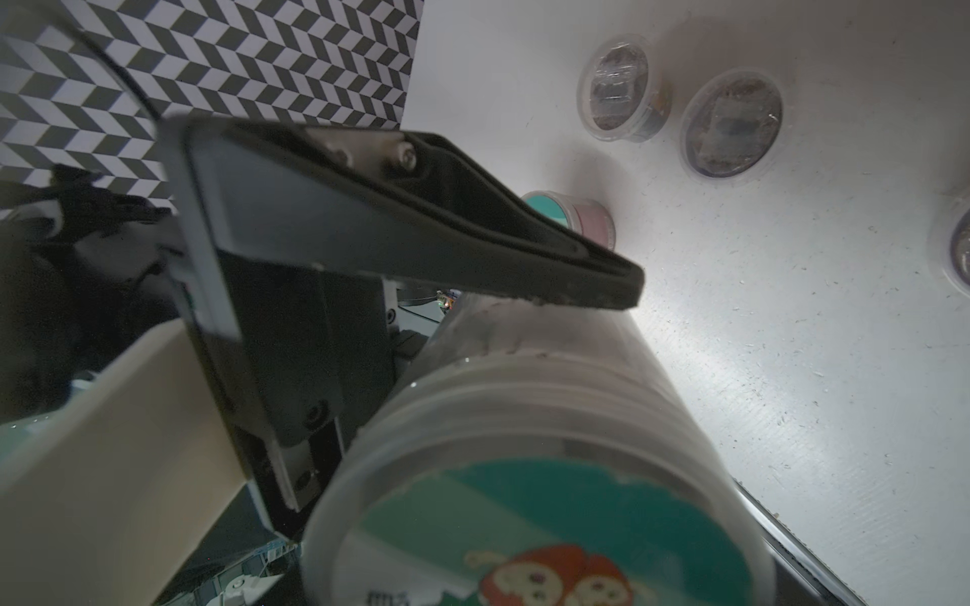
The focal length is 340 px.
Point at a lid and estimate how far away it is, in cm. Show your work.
Pixel: (735, 110)
Edge pixels: (688, 103), (773, 145)
Span in the image = √((773 − 688)² + (145 − 103)²) = 95 px
Actual span ≈ 6.0 cm
Depth = focal length × actual span / span in the image = 340 × 6.0 / 95 = 21.5 cm
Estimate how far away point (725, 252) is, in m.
0.292
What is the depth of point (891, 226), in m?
0.228
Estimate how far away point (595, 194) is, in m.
0.356
